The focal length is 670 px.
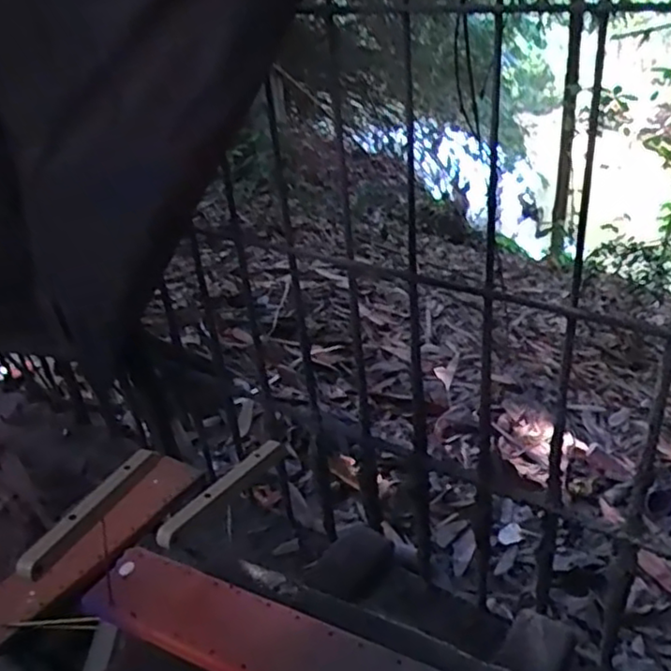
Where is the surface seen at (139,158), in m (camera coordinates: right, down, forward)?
(-0.296, -0.266, 1.011)

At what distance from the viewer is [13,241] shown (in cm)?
138.7

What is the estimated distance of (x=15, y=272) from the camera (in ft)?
4.818

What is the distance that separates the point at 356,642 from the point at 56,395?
185.9 centimetres

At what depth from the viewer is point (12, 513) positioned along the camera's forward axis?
2078 millimetres

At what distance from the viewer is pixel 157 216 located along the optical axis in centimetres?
110.7

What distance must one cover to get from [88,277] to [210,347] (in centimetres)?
164.5

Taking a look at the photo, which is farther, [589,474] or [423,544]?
[589,474]

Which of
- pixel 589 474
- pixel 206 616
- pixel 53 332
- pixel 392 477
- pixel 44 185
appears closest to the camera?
pixel 206 616

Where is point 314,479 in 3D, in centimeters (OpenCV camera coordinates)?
(-7.2, 49.4, 230.1)

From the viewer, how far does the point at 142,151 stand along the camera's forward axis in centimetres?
99.3

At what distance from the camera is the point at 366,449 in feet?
8.233

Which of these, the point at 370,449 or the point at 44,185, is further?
the point at 370,449

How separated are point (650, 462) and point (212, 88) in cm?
229.4

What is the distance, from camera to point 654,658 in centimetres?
176.5

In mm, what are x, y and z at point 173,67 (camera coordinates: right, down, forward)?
(-200, -331, 831)

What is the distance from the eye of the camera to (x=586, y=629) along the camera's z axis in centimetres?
177.2

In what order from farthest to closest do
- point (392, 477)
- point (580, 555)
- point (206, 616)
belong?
point (392, 477)
point (580, 555)
point (206, 616)

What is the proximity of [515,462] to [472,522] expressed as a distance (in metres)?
0.601

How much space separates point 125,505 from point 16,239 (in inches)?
26.24

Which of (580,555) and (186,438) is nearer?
(580,555)

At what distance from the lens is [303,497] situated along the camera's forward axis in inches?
85.94

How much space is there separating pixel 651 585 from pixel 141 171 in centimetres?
189.1
